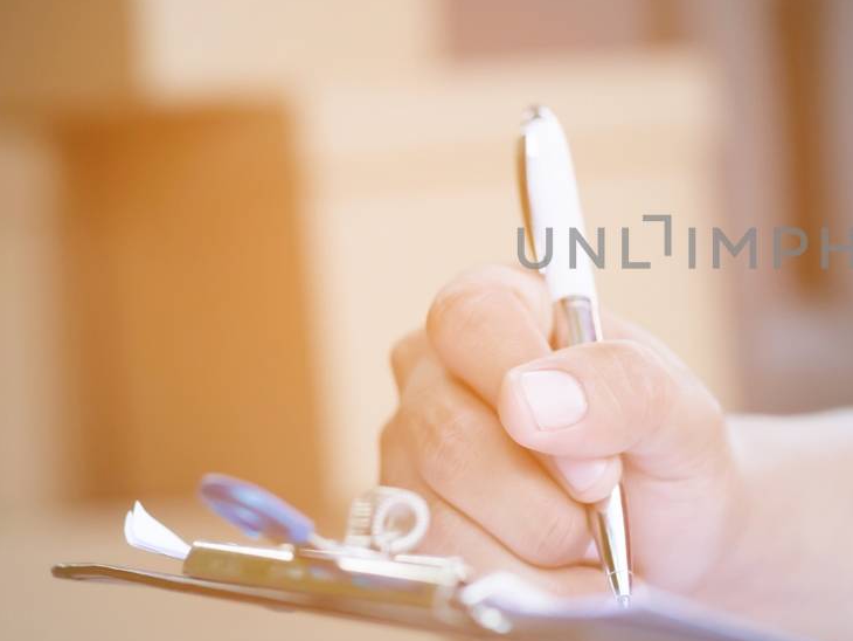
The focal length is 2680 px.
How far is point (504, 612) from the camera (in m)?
0.617
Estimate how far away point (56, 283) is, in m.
1.719
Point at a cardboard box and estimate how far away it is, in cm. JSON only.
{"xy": [352, 255], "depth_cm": 157.7}
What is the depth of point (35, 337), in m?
1.694
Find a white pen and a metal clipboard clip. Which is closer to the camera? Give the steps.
White pen: pixel (569, 293), depth ≈ 78.9 cm
Metal clipboard clip: pixel (324, 557), depth ≈ 66.7 cm
Depths: 66.7 < 78.9
Closer to the camera: metal clipboard clip
